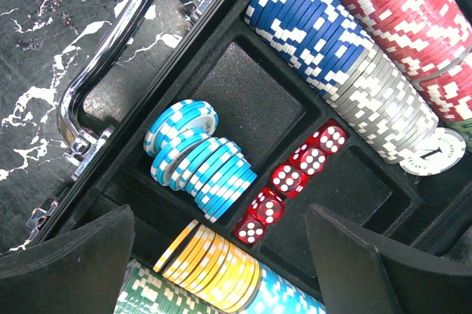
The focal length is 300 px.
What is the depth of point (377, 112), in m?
0.167
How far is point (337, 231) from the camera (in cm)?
10.8
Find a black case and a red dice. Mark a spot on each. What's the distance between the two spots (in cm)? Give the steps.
Black case: pixel (225, 70), depth ≈ 18.1 cm
Red dice: pixel (288, 178), depth ≈ 18.9 cm
Gap across the image ≈ 7.6 cm
Depth gap = 18.9 - 18.1 = 0.8 cm
Straight-line distance = √(gap across the image² + depth gap²) = √(7.6² + 0.8²) = 7.6 cm
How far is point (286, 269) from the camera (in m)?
0.216
